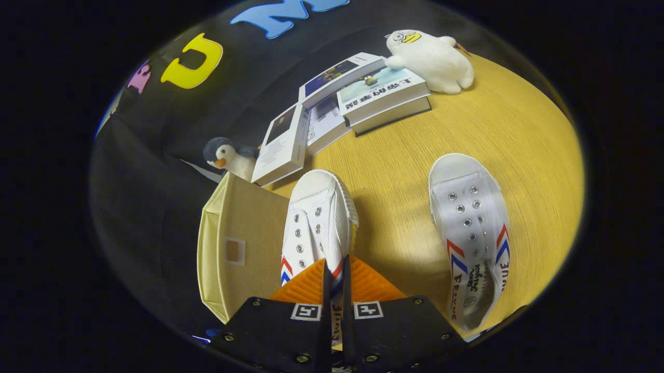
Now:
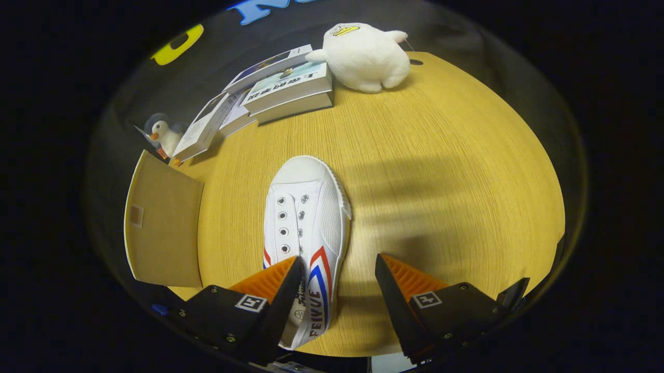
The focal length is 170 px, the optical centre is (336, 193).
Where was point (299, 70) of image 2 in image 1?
[382, 77]
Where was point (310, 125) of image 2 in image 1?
[422, 128]
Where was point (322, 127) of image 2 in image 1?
[436, 128]
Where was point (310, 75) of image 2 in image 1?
[407, 81]
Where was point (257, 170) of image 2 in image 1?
[385, 178]
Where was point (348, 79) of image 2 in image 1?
[433, 83]
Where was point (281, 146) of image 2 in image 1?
[403, 151]
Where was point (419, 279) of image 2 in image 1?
on the gripper
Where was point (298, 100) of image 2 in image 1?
[400, 105]
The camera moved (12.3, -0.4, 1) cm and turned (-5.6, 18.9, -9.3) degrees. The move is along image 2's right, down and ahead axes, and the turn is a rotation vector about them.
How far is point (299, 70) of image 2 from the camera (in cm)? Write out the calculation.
In image 1: (382, 77)
Lens distortion: too large to triangulate
Depth ≈ 23.9 cm
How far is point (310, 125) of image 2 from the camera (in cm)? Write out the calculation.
In image 1: (422, 128)
Lens distortion: too large to triangulate
Depth ≈ 25.6 cm
